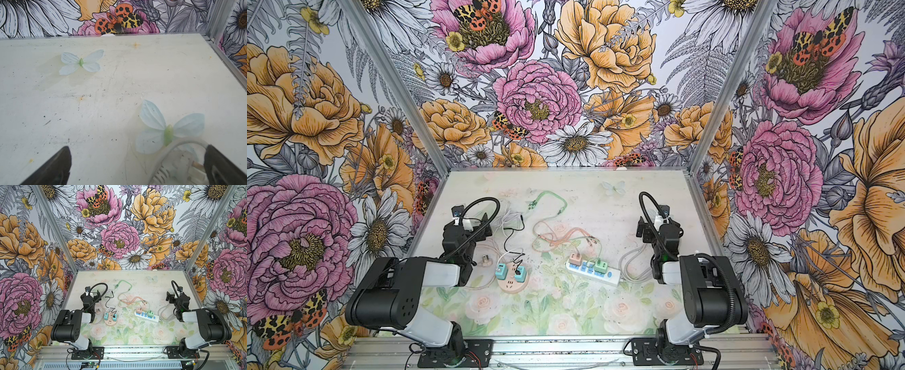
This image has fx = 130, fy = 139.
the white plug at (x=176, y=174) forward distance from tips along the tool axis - 25 millimetres
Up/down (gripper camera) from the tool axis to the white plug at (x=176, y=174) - Down
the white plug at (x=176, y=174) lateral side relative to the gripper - Right
